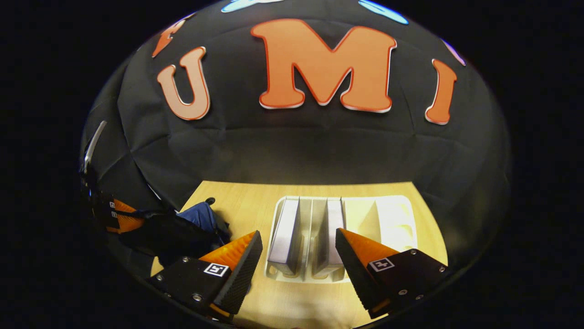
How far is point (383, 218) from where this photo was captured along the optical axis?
0.286m

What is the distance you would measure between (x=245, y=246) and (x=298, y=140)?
39.3 centimetres

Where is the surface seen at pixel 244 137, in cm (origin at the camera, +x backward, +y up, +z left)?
(-45.8, 15.3, 14.3)

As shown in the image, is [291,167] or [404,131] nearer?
[404,131]

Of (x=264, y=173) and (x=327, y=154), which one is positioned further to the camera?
(x=264, y=173)

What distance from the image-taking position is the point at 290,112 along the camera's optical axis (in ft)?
1.209

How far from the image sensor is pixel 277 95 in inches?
12.93

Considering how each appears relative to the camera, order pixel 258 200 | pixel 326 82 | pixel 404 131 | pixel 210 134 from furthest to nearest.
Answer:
pixel 258 200
pixel 210 134
pixel 404 131
pixel 326 82

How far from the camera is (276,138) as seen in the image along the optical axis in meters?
0.449

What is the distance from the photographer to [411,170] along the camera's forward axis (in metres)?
0.471

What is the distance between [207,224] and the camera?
1.229 feet

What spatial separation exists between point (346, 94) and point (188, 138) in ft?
1.892

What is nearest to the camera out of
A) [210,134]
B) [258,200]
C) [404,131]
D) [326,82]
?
[326,82]

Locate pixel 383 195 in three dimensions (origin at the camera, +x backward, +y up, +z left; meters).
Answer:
(-0.521, -0.076, -0.386)

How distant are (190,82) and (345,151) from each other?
561 mm

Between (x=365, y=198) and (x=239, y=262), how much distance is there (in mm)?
326

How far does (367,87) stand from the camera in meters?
0.267

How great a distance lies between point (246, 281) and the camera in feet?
0.261

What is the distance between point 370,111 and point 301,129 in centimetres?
20.6

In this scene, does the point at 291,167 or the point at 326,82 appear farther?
the point at 291,167

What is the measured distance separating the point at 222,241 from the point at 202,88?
1.707 feet

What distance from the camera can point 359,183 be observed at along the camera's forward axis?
1.887 feet

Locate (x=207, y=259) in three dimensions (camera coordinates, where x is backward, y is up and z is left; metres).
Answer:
(-0.082, -0.067, 0.059)
